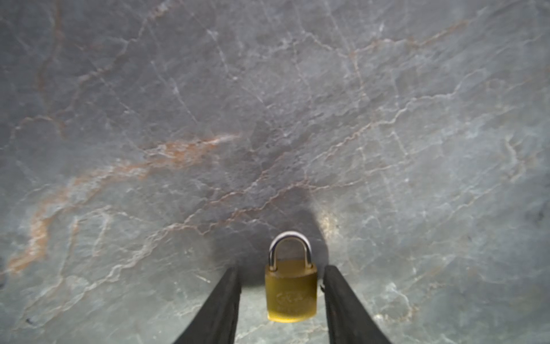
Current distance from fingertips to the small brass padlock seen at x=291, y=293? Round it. approx 0.01 metres
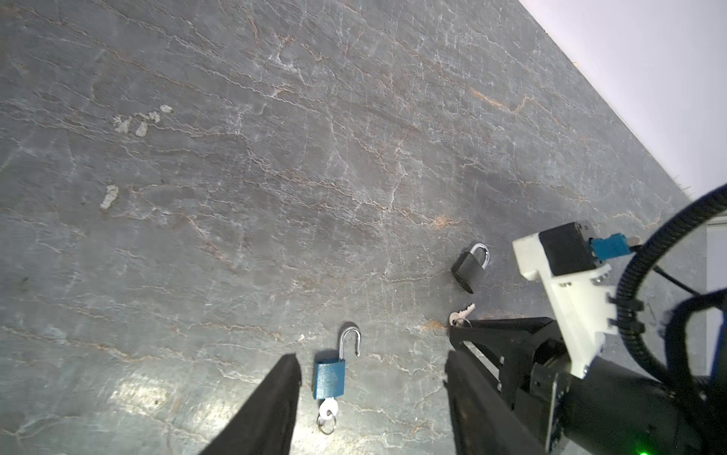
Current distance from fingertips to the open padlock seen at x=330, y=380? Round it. approx 0.13 metres
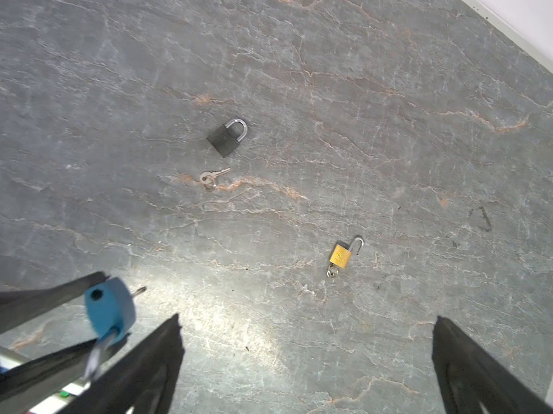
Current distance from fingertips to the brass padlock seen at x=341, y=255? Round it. approx 0.28 metres
